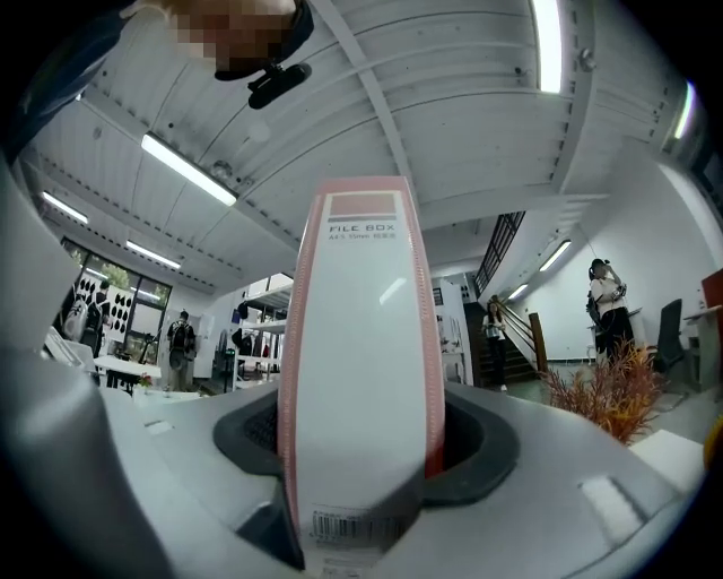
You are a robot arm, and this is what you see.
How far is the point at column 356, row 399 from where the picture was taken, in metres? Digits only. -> 0.07
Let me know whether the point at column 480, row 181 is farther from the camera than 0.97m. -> yep
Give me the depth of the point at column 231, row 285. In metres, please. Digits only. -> 3.86
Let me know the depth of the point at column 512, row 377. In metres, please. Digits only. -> 2.64
